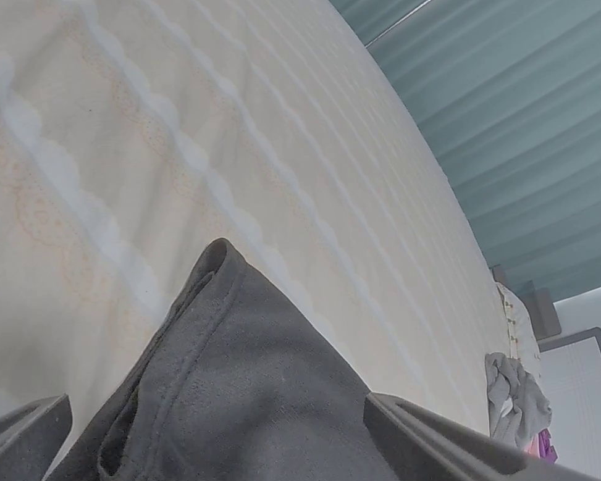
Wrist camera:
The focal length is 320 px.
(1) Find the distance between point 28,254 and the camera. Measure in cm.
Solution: 8.6 centimetres
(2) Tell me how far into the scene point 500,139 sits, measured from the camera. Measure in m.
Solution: 1.441 metres
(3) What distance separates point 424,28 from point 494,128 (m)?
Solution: 0.554 metres
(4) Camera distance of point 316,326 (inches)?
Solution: 8.3 inches
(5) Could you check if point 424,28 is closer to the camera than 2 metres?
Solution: Yes
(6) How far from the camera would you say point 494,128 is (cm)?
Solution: 142.7 centimetres
